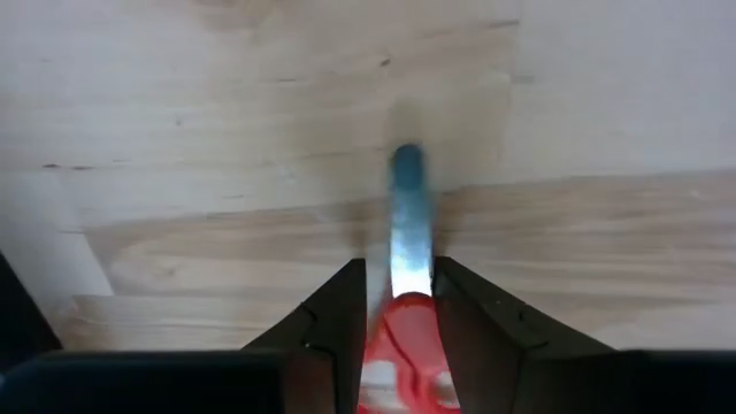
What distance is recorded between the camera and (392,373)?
0.441 feet

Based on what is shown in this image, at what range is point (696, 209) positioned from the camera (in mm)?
101

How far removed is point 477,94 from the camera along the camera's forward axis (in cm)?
8.7

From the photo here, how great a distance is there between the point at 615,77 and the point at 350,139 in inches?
2.48

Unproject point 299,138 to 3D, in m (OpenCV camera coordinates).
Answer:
(-0.018, -0.018, 0.095)

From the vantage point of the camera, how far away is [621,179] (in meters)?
0.097

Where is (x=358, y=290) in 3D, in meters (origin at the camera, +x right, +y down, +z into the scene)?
(-0.003, 0.018, 0.084)

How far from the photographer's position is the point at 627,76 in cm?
8.3

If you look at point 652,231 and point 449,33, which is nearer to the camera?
point 449,33

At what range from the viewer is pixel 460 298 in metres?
0.082

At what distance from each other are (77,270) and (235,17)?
10.2cm

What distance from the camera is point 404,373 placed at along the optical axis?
0.386 feet

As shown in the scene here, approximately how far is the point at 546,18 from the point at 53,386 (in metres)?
0.099

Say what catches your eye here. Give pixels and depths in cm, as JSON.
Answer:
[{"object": "scissors", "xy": [405, 334], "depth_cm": 11.0}]

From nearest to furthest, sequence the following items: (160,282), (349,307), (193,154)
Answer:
(349,307)
(193,154)
(160,282)

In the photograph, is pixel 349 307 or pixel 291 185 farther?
pixel 291 185

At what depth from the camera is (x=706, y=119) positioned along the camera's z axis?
88mm
